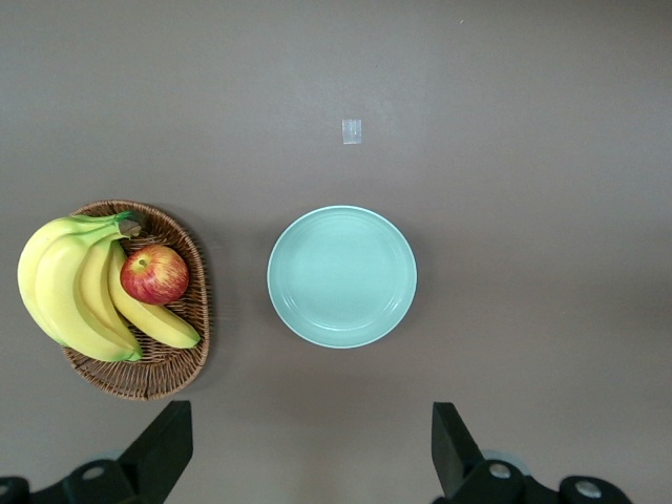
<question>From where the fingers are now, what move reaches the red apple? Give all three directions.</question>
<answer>Left by 21.0 centimetres, up by 1.4 centimetres, forward by 32.2 centimetres</answer>
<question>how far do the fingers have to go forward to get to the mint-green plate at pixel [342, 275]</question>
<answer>About 39.8 centimetres</answer>
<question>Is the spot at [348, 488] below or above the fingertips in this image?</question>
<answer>Below</answer>
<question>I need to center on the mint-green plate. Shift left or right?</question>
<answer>Right</answer>
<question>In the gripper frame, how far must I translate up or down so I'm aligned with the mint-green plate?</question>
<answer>Up by 0.1 centimetres</answer>
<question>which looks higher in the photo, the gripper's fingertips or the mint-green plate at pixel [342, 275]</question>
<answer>The mint-green plate at pixel [342, 275]</answer>
